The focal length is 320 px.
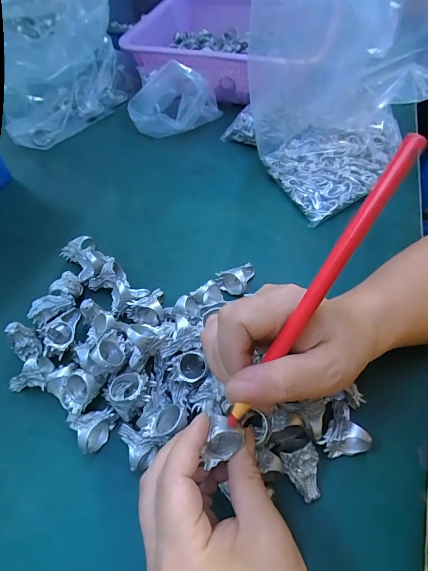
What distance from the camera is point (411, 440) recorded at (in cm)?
24.4

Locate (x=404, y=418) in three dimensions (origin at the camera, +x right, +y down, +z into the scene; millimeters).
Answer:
(151, 105, 252)

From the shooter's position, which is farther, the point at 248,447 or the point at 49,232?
the point at 49,232

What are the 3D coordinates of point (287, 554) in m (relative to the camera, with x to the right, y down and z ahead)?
(0.035, 0.128, 0.152)

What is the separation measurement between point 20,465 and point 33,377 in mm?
66

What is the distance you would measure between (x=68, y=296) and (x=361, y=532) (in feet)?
0.983

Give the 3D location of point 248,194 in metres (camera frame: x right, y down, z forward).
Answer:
(0.043, -0.115, 0.401)

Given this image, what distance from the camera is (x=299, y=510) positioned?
219mm

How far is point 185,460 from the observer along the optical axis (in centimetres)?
16.8

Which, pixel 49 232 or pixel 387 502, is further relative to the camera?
pixel 49 232

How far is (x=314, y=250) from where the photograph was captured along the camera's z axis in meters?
0.348

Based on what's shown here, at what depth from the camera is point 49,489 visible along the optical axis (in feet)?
0.781

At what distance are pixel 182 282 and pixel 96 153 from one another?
0.909 feet

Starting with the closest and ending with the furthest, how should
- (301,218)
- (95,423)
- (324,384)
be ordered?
(324,384), (95,423), (301,218)

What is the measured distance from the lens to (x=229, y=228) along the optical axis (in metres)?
0.375

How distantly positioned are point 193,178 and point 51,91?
1.003 feet

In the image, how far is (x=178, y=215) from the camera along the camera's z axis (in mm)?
390

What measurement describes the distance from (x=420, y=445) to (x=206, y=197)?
328 millimetres

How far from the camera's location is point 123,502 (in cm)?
23.1

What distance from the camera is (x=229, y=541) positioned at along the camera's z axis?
0.485 feet

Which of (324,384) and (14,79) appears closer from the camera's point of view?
(324,384)

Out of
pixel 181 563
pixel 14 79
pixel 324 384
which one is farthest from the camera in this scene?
pixel 14 79

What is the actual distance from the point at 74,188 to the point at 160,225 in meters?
0.145
